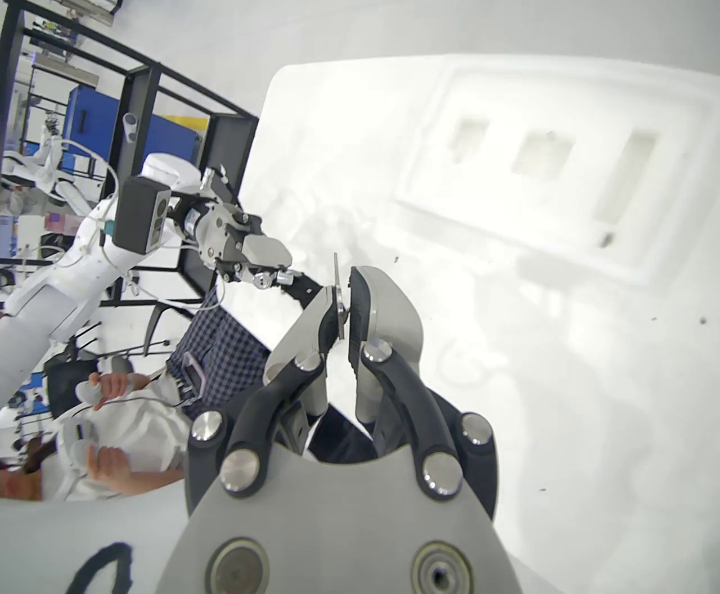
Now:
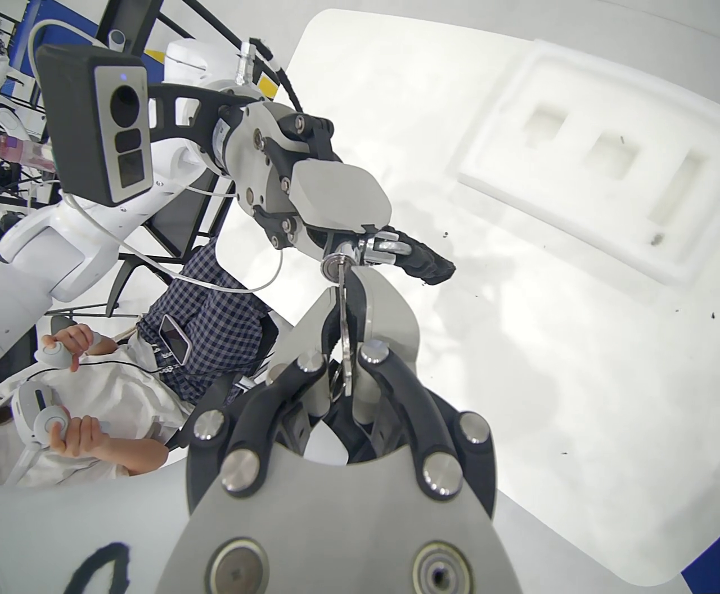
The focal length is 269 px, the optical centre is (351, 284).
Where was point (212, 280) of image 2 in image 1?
[220, 319]
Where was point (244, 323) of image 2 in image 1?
[248, 356]
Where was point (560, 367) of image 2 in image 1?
[524, 391]
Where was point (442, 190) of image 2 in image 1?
[388, 216]
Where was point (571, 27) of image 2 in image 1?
[549, 18]
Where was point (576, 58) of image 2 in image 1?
[493, 62]
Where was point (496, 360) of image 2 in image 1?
[457, 386]
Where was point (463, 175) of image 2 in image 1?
[398, 201]
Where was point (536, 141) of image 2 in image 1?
[463, 156]
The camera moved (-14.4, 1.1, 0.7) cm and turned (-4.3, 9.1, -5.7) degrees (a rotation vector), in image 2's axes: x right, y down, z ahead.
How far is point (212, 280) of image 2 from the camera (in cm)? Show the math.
Same point in image 1: (220, 319)
Lens distortion: small
With the camera's turn undone = (220, 319) rotated by (4.3, -9.1, 5.7) degrees = (161, 284)
Disparity in x = 161 − 212 = -51 px
Pixels from centre = 161 − 351 = -190 px
Depth = (focal length × move right − pixels from centre × move ahead) ÷ disparity = (269 × (-14.4) − (-190) × 0.7) ÷ (-51) = (-3873.6 − (-133)) ÷ (-51) = -3740.6 ÷ (-51) = 73.3 cm
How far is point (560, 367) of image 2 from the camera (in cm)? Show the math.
Same point in image 1: (524, 391)
Lens distortion: too large to triangulate
Estimated depth ≈ 35.9 cm
